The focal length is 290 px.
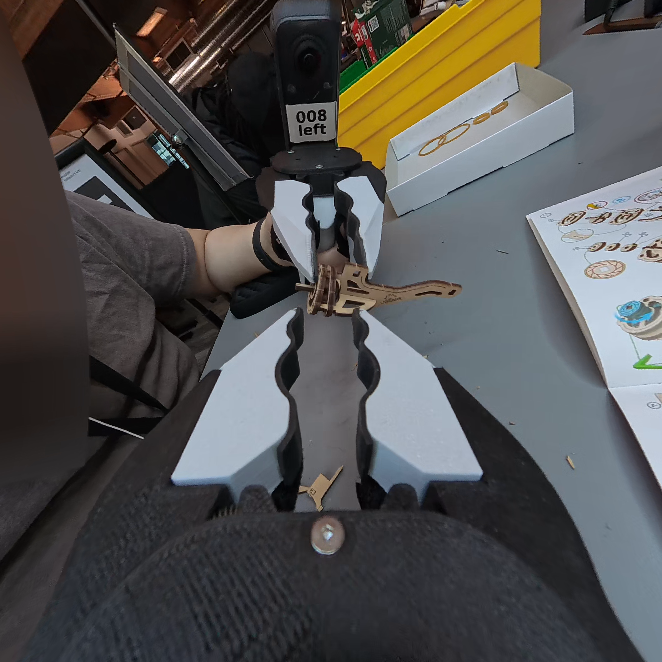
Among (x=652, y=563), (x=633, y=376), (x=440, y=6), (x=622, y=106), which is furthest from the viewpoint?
(x=440, y=6)

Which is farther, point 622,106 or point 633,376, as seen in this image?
point 622,106

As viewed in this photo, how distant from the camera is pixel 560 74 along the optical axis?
34.6 cm

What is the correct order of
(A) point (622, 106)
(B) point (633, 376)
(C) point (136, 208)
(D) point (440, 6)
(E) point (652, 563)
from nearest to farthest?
(E) point (652, 563) < (B) point (633, 376) < (A) point (622, 106) < (C) point (136, 208) < (D) point (440, 6)

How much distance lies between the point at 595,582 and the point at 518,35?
557 mm

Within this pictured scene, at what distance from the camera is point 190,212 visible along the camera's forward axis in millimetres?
1257

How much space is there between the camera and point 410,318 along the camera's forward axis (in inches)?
8.79

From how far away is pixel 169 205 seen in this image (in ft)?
4.123

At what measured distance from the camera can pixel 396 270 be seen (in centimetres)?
27.5

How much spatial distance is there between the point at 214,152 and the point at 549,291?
0.766 metres

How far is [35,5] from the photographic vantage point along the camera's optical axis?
3519 millimetres

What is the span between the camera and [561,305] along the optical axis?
0.164 metres

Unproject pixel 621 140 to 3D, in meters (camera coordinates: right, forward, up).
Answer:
(0.221, 0.221, 0.145)

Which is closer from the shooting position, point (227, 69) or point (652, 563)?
point (652, 563)

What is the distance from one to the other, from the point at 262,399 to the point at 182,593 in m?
0.044

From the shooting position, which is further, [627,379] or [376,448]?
[627,379]

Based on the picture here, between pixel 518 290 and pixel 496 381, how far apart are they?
0.069 meters

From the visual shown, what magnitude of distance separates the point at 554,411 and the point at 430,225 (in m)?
0.214

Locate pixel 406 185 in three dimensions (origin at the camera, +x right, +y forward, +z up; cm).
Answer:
(8.0, 31.1, 15.5)

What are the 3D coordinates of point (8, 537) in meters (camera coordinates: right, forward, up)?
(-0.222, 0.197, -0.142)

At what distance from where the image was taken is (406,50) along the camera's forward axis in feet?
1.694

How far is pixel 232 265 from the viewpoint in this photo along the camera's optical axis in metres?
0.409

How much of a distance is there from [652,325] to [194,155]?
0.867m
